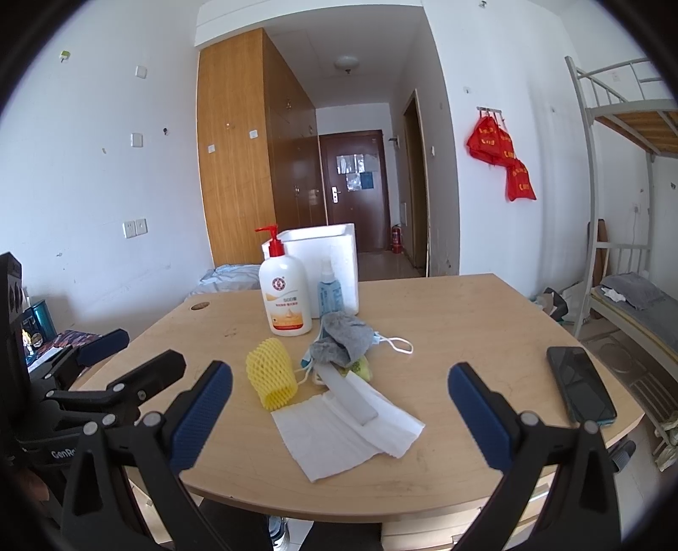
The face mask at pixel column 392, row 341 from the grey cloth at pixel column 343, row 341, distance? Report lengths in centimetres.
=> Approximately 11.0 centimetres.
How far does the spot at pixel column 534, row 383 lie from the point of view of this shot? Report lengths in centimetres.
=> Approximately 25.8 centimetres.
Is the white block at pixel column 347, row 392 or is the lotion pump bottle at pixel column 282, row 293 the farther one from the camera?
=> The lotion pump bottle.
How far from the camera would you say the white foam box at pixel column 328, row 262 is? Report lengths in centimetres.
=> Approximately 44.9 centimetres.
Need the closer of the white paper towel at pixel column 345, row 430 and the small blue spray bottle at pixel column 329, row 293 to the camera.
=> The white paper towel.
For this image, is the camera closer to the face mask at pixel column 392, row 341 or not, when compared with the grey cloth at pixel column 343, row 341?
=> No.
